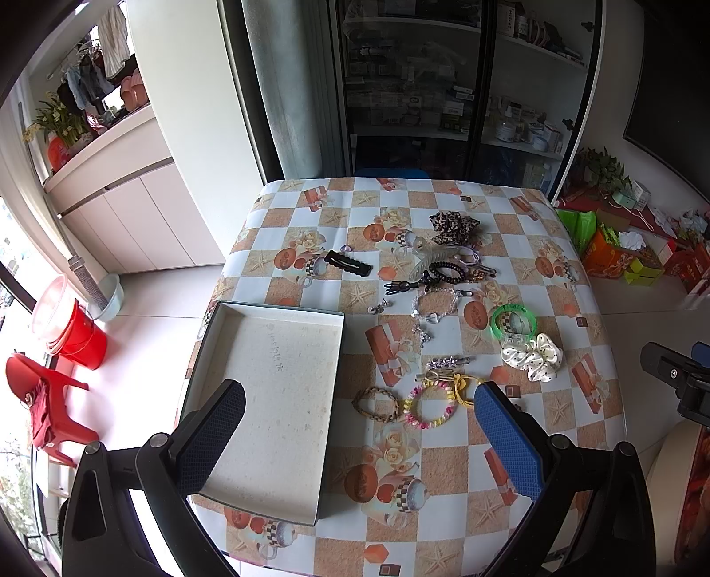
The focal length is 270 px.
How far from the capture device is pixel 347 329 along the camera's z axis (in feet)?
1.36

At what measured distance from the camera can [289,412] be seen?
343 mm

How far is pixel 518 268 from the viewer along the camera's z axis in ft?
1.50

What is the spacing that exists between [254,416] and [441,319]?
1.022ft

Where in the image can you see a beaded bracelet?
(429, 406)

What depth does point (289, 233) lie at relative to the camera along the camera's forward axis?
533 millimetres

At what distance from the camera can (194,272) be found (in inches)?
48.69

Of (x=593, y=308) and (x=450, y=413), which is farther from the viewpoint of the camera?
(x=593, y=308)

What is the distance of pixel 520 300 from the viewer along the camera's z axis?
421mm

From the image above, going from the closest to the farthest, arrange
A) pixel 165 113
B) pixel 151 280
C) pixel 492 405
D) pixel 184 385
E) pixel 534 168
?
pixel 492 405, pixel 184 385, pixel 165 113, pixel 534 168, pixel 151 280

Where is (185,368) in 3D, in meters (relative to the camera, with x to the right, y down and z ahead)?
(-0.735, 0.275, 0.980)

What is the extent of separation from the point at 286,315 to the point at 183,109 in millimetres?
595

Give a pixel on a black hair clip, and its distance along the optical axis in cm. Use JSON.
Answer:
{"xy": [349, 264], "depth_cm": 47.8}

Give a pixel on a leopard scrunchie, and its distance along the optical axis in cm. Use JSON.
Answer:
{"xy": [455, 227], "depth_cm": 47.6}

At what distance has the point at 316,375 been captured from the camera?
0.37 m

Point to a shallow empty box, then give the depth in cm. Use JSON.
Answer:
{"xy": [266, 369], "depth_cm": 37.6}

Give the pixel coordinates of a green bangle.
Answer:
[515,321]

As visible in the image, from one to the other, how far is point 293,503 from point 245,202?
2.492ft

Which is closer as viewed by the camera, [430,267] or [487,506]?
[487,506]

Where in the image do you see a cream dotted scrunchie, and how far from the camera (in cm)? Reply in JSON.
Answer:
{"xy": [533, 357], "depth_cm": 32.9}

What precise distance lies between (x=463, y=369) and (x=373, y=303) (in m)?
0.17

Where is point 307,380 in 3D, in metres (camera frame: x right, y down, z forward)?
(-0.071, 0.106, 0.368)

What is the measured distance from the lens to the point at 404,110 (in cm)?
80.1
